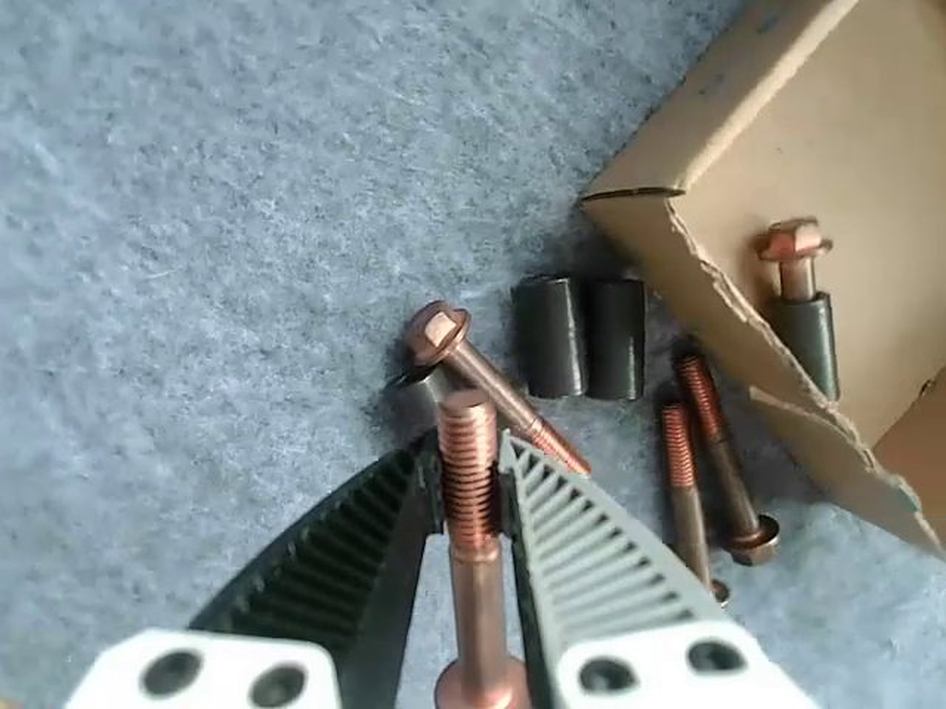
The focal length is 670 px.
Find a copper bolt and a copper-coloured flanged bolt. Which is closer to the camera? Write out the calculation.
Copper bolt: at (435, 336), depth ≈ 17.9 cm
Copper-coloured flanged bolt: at (754, 532), depth ≈ 22.1 cm
Comparison: 17.9 < 22.1
Closer to the camera: copper bolt
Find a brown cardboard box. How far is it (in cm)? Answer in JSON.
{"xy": [809, 111], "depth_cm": 21.7}
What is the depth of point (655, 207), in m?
0.158
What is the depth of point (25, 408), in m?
0.165
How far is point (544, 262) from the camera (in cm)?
20.0
